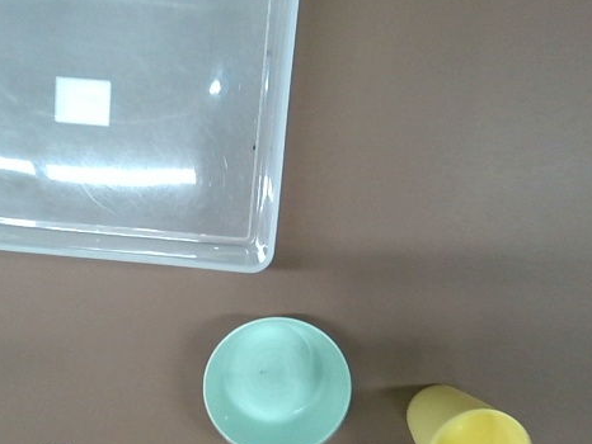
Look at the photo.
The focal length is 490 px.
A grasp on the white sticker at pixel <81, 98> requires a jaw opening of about 5 cm.
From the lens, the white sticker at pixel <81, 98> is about 41 cm away.
